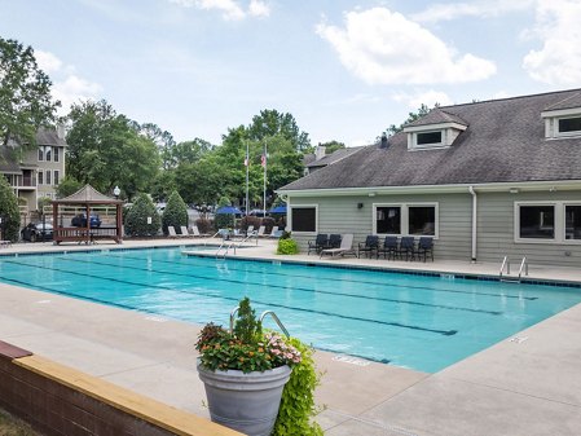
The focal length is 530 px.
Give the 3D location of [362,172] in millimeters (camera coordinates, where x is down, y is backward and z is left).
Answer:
(-1701, -19991, -2703)

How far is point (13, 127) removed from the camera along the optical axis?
38879 millimetres

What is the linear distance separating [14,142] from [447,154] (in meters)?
40.1

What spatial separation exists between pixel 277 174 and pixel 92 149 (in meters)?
20.0

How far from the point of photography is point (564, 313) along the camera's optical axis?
880 cm

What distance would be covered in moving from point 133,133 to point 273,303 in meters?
43.0

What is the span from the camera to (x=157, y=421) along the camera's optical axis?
2827 millimetres

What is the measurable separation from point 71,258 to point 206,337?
61.3 feet

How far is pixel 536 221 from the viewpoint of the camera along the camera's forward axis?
15.9 metres

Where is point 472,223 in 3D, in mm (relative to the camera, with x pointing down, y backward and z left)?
(162, -16818, -5661)

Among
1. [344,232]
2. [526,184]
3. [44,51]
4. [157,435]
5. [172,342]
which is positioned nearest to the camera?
[157,435]

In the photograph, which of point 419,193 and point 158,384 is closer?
point 158,384

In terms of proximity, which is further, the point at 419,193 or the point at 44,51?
the point at 44,51

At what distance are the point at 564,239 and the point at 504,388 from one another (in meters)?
12.0

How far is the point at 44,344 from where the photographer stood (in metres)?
6.16

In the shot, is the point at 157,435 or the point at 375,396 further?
the point at 375,396

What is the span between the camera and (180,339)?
660cm

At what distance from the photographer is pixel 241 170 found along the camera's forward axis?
1897 inches

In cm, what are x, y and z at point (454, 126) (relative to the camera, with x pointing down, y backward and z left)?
(-328, -1924, -585)

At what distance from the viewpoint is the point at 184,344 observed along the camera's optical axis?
6338mm

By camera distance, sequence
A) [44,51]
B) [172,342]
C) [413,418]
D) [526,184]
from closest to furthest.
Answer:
[413,418]
[172,342]
[526,184]
[44,51]

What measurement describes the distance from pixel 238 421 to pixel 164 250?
860 inches

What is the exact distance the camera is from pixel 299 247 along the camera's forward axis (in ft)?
68.6
